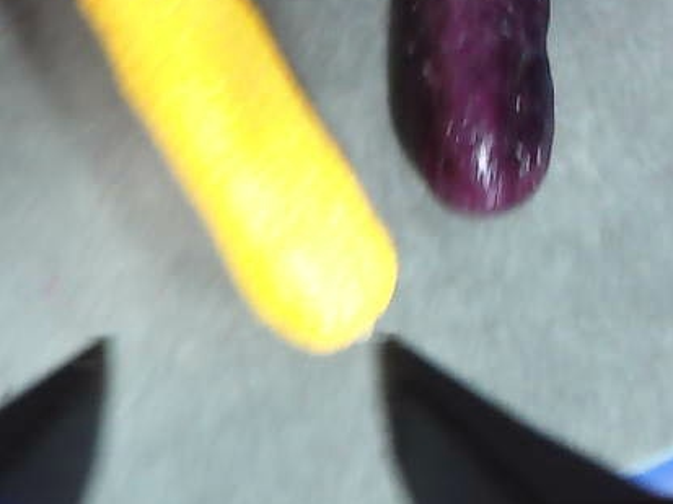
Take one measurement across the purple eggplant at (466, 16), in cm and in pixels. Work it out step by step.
Real span ≈ 4.6 cm
Edges: (391, 16), (548, 16)
Apparent span = 548 - 391 = 157 px
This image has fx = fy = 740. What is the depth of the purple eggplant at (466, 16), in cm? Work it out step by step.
Depth = focal length · real span / apparent span = 740 · 4.6 / 157 = 21.7 cm
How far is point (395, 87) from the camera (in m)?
0.24
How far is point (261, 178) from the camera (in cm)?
18.7
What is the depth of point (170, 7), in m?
0.18
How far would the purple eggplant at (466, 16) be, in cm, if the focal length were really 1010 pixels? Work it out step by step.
Depth = focal length · real span / apparent span = 1010 · 4.6 / 157 = 29.6 cm
